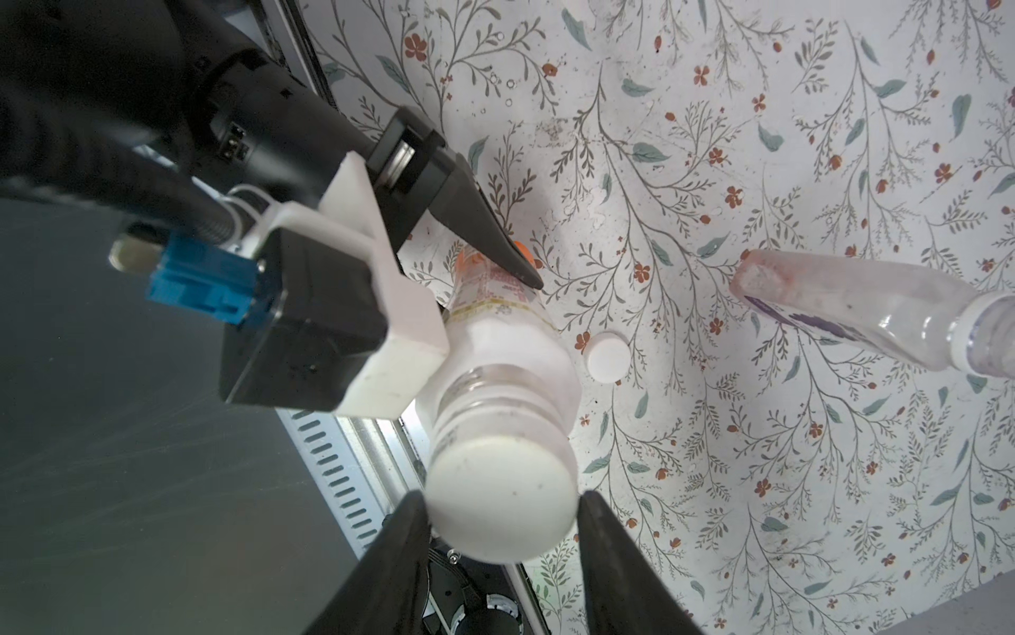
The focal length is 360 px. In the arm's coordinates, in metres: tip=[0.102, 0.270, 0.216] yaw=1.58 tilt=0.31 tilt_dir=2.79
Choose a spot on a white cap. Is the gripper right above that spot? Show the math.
White cap: pixel (502, 483)
Where the gripper would land: (505, 513)
Offset right in the picture ≈ -0.002 m
Offset up in the picture ≈ 0.014 m
Picture right, in the arm's axes = (cos(yaw), sin(yaw)) = (cos(1.58), sin(1.58)) = (-0.009, 1.000)
Picture up, in the arm's axes = (-sin(yaw), cos(yaw)) = (-1.000, -0.009)
Move = offset right × picture right + offset up × picture up = -0.002 × (-0.009, 1.000) + 0.014 × (-1.000, -0.009) = (-0.014, -0.002) m
Goal = tip + move = (0.102, 0.270) + (-0.014, -0.002) = (0.088, 0.268) m
Length of the move = √((-0.014)² + (-0.002)²) = 0.014 m
Lined up (within 0.02 m)? 0.014 < 0.02, so yes
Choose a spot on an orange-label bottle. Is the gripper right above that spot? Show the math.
Orange-label bottle: pixel (510, 363)
Where the gripper would land: (505, 513)
Offset right in the picture ≈ 0.003 m
Offset up in the picture ≈ 0.033 m
Picture right, in the arm's axes = (cos(yaw), sin(yaw)) = (cos(1.58), sin(1.58)) = (-0.009, 1.000)
Picture up, in the arm's axes = (-sin(yaw), cos(yaw)) = (-1.000, -0.009)
Move = offset right × picture right + offset up × picture up = 0.003 × (-0.009, 1.000) + 0.033 × (-1.000, -0.009) = (-0.033, 0.003) m
Goal = tip + move = (0.102, 0.270) + (-0.033, 0.003) = (0.069, 0.273) m
Length of the move = √((-0.033)² + 0.003²) = 0.033 m
Lined up (within 0.02 m)? 0.033 ≥ 0.02, so no
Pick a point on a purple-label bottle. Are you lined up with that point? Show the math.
Purple-label bottle: pixel (857, 314)
Where the gripper would land: (505, 513)
Offset right in the picture ≈ 0.220 m
Offset up in the picture ≈ 0.031 m
Picture right, in the arm's axes = (cos(yaw), sin(yaw)) = (cos(1.58), sin(1.58)) = (-0.009, 1.000)
Picture up, in the arm's axes = (-sin(yaw), cos(yaw)) = (-1.000, -0.009)
Move = offset right × picture right + offset up × picture up = 0.220 × (-0.009, 1.000) + 0.031 × (-1.000, -0.009) = (-0.033, 0.220) m
Goal = tip + move = (0.102, 0.270) + (-0.033, 0.220) = (0.069, 0.490) m
Length of the move = √((-0.033)² + 0.220²) = 0.222 m
Lined up (within 0.02 m)? 0.222 ≥ 0.02, so no
